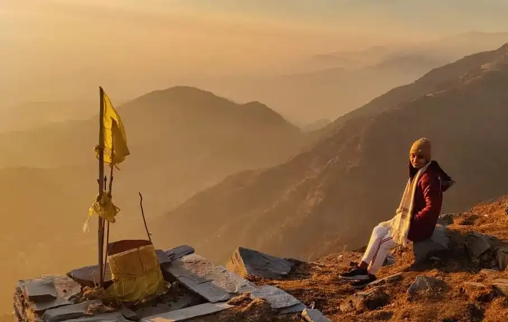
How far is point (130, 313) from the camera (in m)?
5.293
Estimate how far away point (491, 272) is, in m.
5.945
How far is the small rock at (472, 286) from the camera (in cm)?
534.4
